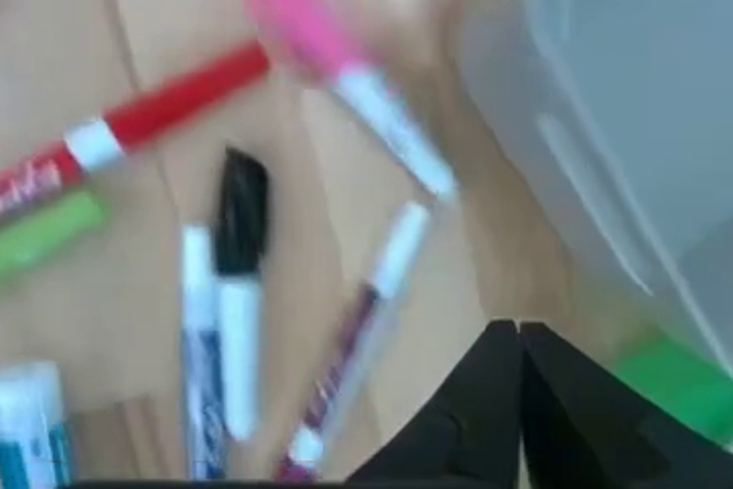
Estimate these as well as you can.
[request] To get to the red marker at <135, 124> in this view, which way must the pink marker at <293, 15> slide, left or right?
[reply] left
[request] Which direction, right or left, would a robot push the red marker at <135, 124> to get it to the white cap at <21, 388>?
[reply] left
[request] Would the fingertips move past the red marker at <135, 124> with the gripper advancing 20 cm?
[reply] Yes
